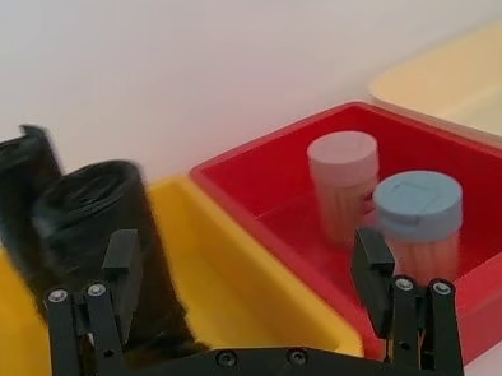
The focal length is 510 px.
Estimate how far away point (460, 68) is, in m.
0.538
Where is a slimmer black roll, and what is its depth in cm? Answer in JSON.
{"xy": [7, 189], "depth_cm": 25.8}
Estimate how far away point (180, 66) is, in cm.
46.1
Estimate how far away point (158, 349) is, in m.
0.242
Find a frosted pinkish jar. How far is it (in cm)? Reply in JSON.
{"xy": [342, 184], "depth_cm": 36.4}
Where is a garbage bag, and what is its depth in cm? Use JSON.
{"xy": [88, 203], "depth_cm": 20.5}
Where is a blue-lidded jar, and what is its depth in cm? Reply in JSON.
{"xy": [418, 218], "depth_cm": 28.3}
